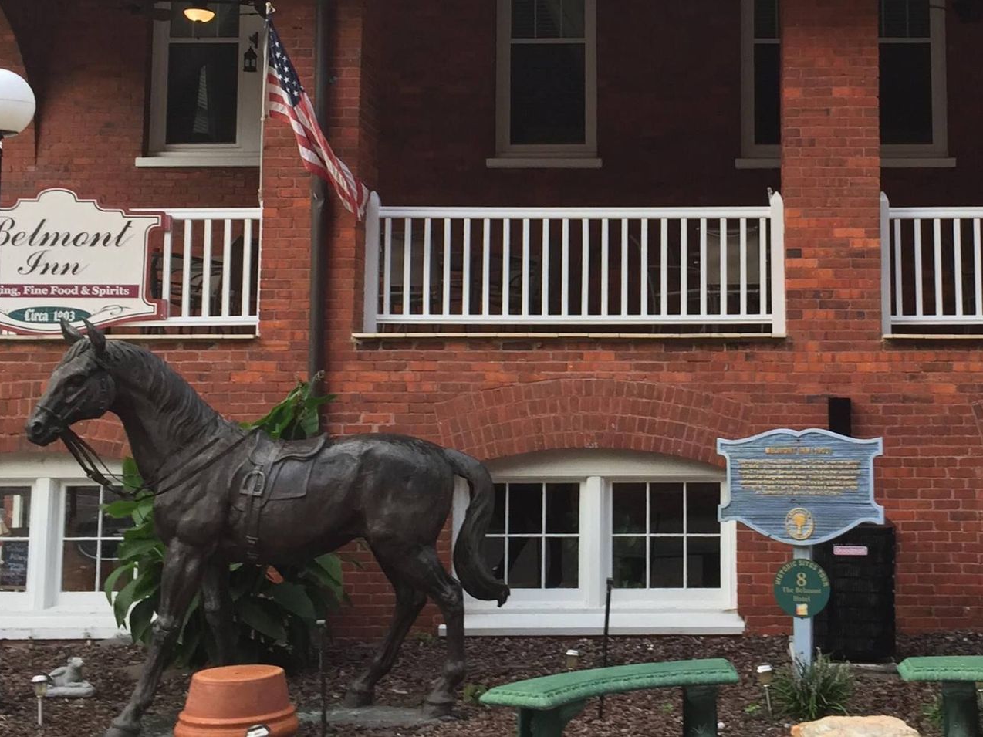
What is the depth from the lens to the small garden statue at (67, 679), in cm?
682.0
